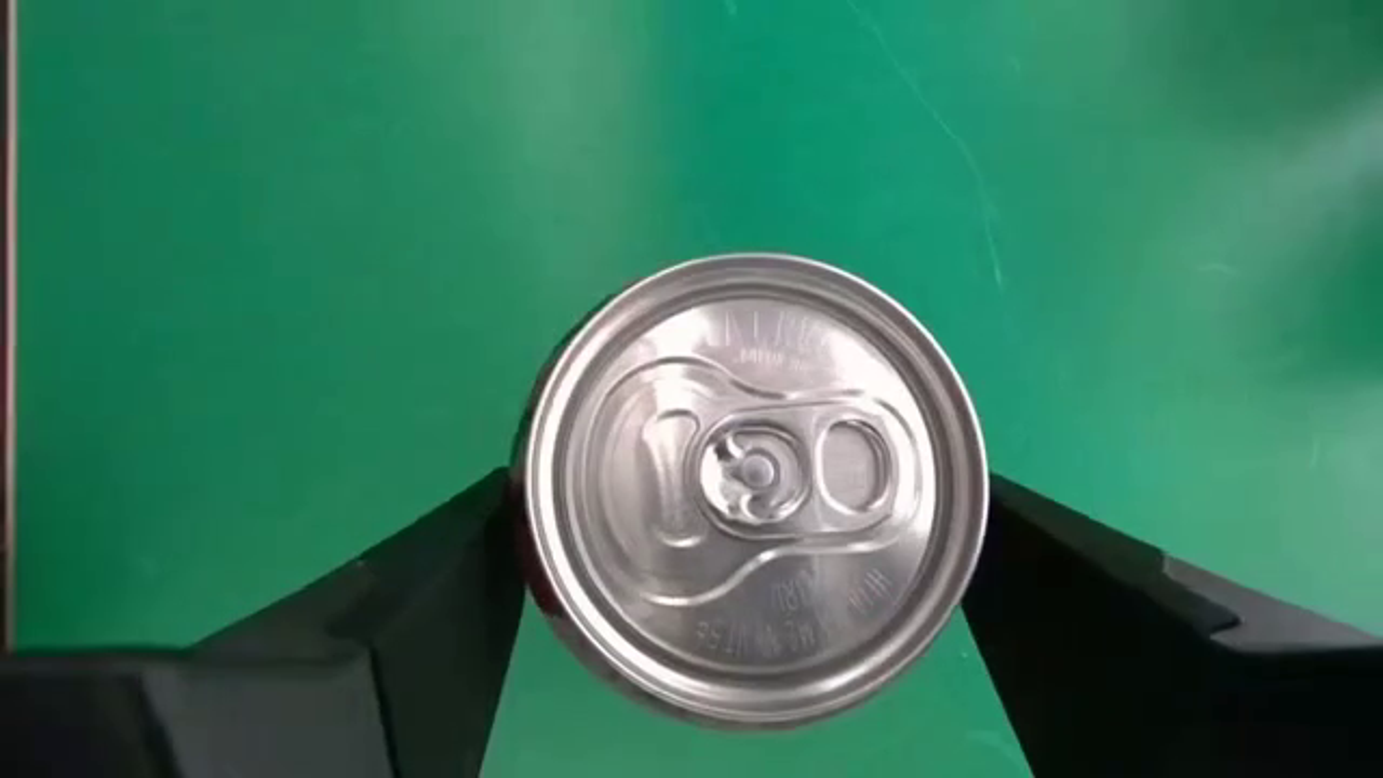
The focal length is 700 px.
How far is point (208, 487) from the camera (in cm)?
19.7
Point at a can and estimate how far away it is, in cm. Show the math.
Location: (750, 476)
Opposite edges: (711, 257), (797, 724)
Span in pixels = sqrt((797 - 711)^2 + (724 - 257)^2) = 475 px
True span ≈ 5.8 cm
Distance = focal length * true span / span in pixels = 700 * 5.8 / 475 = 8.5 cm
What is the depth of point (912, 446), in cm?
9.2
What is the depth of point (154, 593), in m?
0.19
